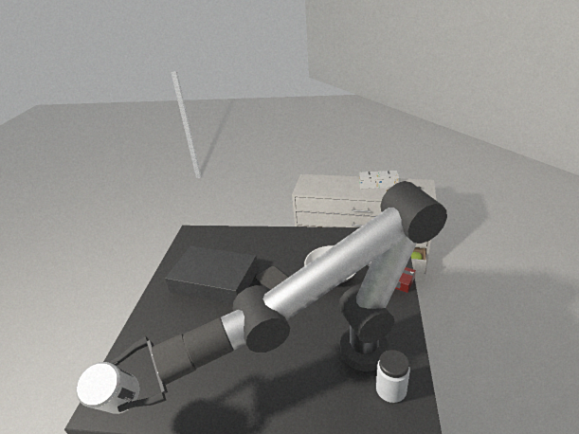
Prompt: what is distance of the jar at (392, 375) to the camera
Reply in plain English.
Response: Estimated at 83.1 cm.

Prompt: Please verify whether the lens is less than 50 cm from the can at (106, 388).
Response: No

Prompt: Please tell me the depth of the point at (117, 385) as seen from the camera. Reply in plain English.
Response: 70.1 cm.

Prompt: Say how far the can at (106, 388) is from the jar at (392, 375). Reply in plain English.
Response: Close to 54.1 cm.

